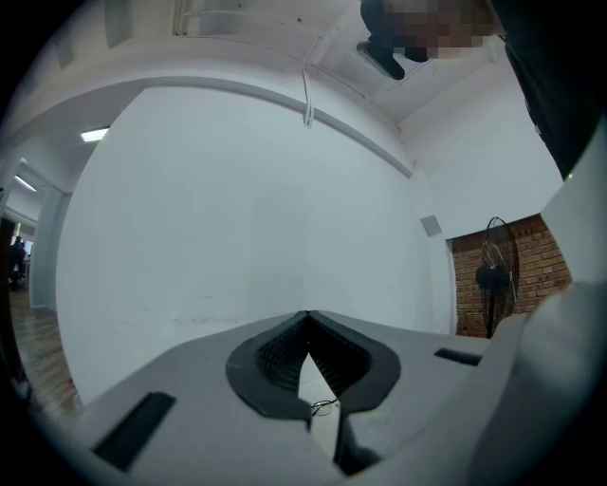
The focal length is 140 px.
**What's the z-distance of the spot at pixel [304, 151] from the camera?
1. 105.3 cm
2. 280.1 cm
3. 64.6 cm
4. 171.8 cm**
3

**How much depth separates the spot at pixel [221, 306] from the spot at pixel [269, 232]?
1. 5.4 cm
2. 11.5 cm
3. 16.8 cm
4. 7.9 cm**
2

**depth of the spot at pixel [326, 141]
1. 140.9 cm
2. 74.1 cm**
2

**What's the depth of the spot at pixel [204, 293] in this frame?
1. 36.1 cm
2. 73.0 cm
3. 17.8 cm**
1

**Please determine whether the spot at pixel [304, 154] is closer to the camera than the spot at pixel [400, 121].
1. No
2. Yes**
2

